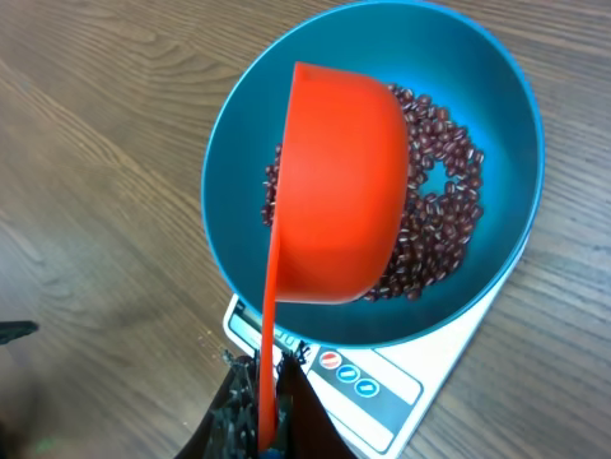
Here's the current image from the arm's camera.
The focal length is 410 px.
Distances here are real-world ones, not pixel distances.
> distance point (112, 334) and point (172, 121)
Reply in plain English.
Around 0.216 meters, point to point.
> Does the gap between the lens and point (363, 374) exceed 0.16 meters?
yep
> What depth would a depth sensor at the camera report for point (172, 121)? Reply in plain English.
0.392 meters or so.
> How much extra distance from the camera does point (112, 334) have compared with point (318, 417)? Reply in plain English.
0.326 meters behind.
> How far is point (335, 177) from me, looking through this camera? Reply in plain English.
0.100 meters from the camera.
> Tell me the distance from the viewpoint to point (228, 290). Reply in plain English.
I'd estimate 0.338 meters.
